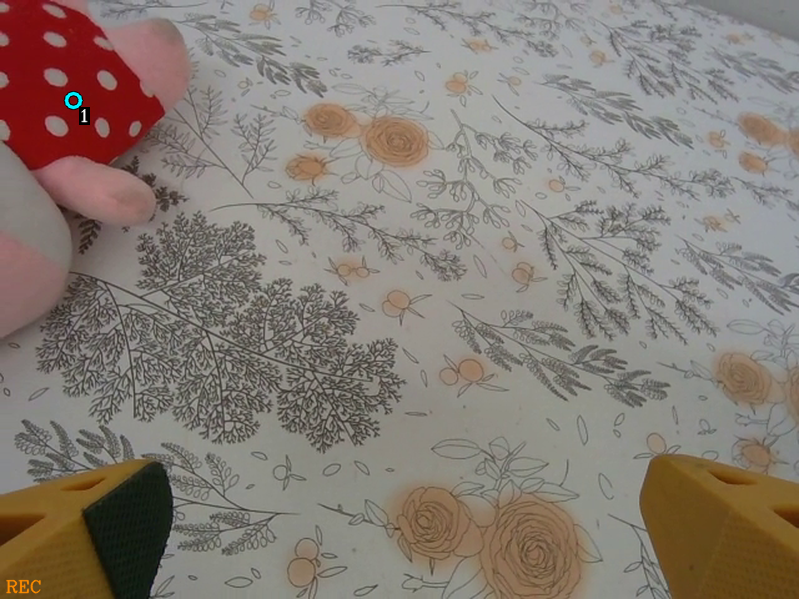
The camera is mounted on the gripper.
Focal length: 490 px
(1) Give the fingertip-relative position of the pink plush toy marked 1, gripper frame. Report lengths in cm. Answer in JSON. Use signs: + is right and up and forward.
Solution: {"right_cm": -13.8, "up_cm": 6.0, "forward_cm": 14.9}
